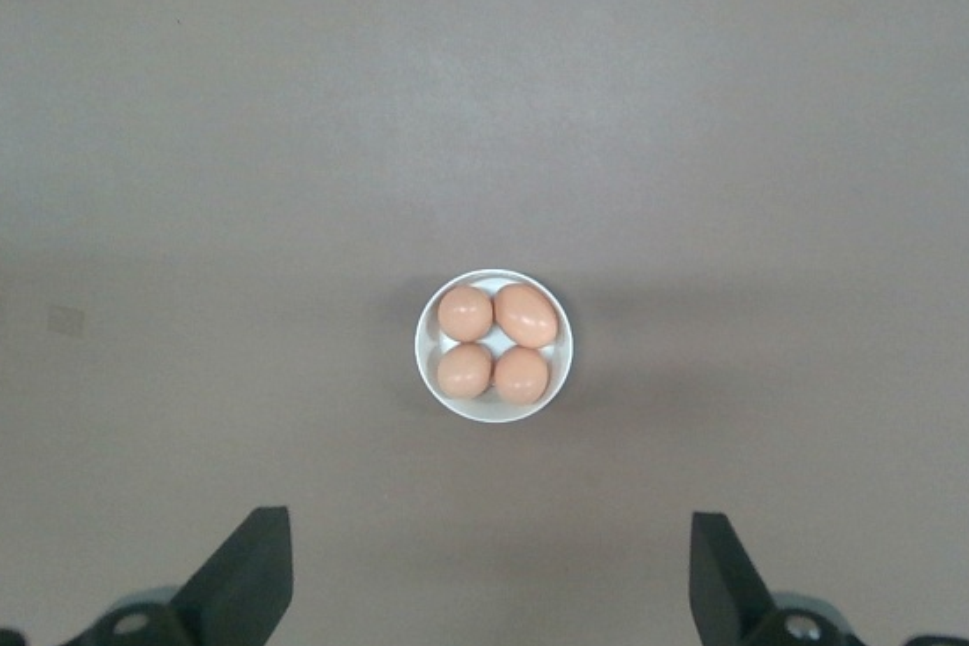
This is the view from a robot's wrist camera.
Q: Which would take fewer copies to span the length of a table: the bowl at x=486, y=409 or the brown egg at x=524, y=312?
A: the bowl
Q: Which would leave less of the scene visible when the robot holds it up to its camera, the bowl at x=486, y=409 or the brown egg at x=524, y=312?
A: the bowl
